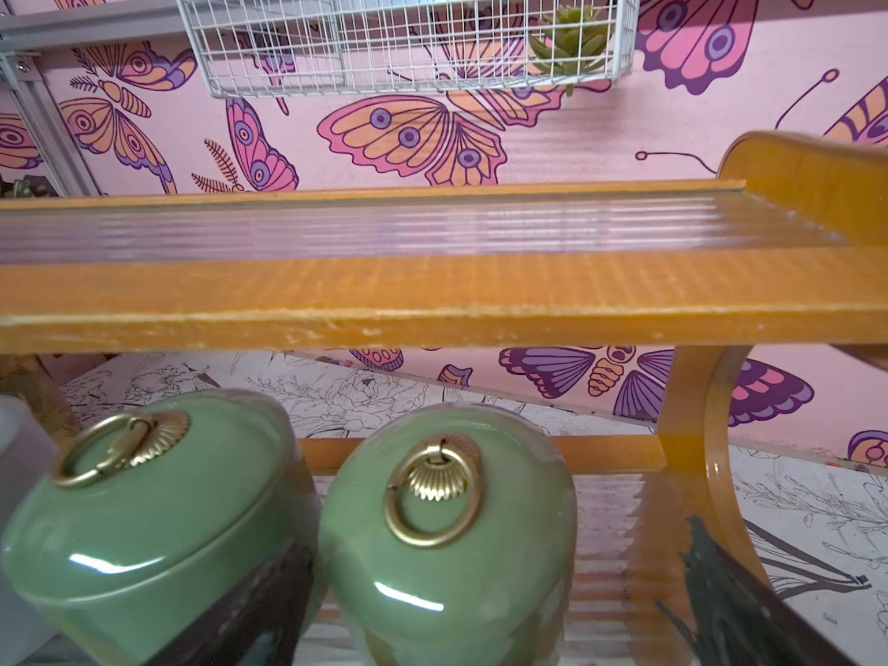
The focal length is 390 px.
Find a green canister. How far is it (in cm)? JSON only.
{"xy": [447, 535], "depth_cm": 9.3}
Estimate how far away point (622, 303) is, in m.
0.07
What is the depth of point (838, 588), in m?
0.31
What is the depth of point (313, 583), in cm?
10.8
